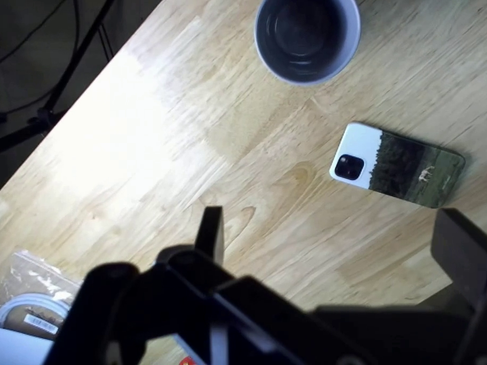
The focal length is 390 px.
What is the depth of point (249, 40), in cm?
43.8
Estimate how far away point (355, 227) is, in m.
0.52
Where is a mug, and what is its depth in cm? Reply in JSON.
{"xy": [308, 12], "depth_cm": 41.7}
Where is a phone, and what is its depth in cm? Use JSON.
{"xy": [386, 164], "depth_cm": 47.1}
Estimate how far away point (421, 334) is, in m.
0.09
